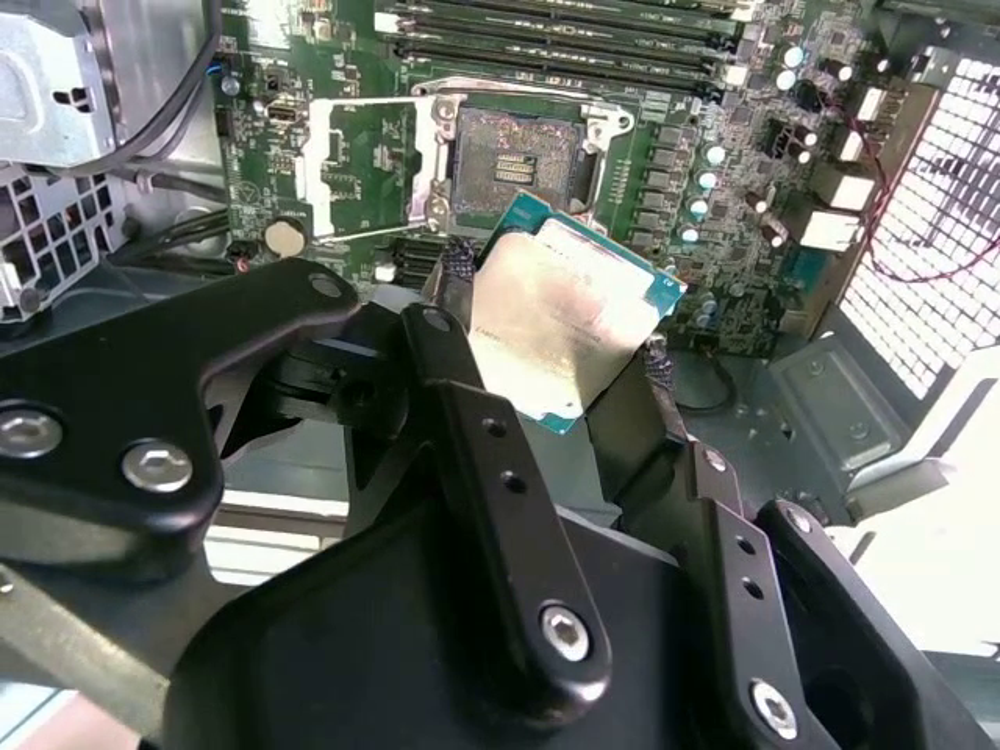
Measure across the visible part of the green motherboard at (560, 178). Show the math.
True size ≈ 28.6 cm
Edge pixels: (228, 178), (811, 178)
Apparent size = 811 - 228 = 583 px
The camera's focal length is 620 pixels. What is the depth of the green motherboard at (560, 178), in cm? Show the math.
Depth = focal length · true size / apparent size = 620 · 28.6 / 583 = 30.4 cm
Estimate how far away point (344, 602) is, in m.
0.06
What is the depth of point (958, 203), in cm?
23.0
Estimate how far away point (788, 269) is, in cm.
32.5
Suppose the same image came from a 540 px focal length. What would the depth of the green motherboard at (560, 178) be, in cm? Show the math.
Depth = focal length · true size / apparent size = 540 · 28.6 / 583 = 26.5 cm
